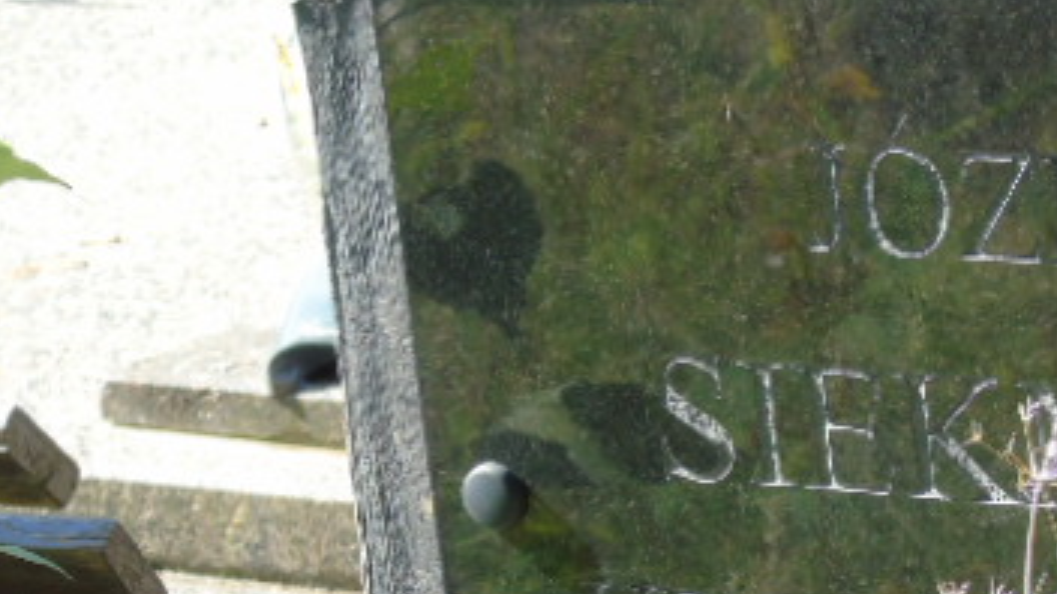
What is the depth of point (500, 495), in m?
2.817
